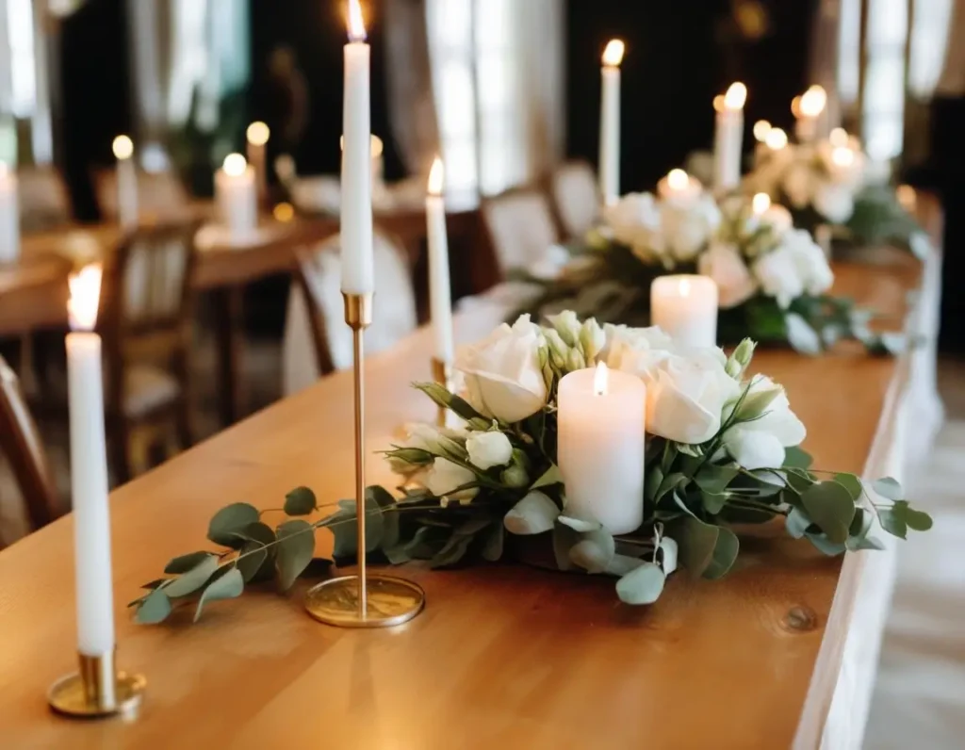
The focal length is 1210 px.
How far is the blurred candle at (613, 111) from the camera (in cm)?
228.1
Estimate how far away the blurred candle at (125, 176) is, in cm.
396.9
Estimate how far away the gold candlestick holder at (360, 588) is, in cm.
99.2
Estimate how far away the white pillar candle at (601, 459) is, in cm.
103.5
